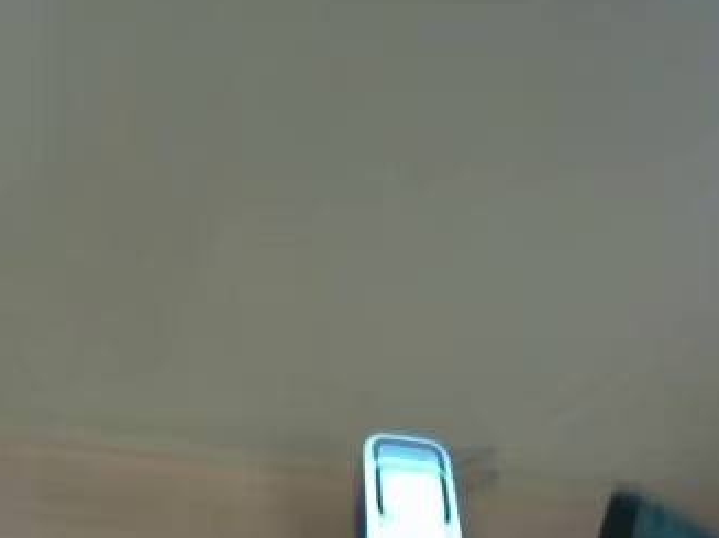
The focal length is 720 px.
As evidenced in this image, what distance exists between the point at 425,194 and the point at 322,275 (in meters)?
0.125

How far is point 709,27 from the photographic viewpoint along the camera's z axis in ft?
2.162

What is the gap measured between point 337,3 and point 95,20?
0.200 m

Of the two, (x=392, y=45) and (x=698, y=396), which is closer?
(x=392, y=45)

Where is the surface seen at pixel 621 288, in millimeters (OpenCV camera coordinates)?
(256, 20, 763)

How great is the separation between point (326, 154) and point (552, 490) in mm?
489

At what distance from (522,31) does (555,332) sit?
0.309 metres

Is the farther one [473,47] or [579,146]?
[579,146]

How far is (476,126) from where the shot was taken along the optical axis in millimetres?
662

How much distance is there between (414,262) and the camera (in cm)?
71.5

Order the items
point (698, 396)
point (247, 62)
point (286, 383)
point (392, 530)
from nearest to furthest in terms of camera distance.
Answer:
point (247, 62) < point (392, 530) < point (286, 383) < point (698, 396)

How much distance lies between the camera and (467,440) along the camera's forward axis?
82.1 centimetres

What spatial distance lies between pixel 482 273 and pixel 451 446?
0.216m

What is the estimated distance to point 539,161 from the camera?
0.688 m

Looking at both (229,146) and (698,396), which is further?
(698,396)

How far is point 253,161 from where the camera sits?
2.103 feet

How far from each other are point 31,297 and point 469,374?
1.507 ft

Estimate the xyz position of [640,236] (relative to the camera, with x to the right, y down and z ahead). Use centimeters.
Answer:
(26.7, -3.2, 74.1)

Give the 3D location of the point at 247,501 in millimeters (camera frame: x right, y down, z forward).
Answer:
(-119, 245, 737)

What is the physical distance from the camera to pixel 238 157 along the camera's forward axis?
637 mm

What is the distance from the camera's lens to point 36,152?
23.69 inches

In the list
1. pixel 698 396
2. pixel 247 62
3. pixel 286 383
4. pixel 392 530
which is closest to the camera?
pixel 247 62

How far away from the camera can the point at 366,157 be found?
2.160 ft
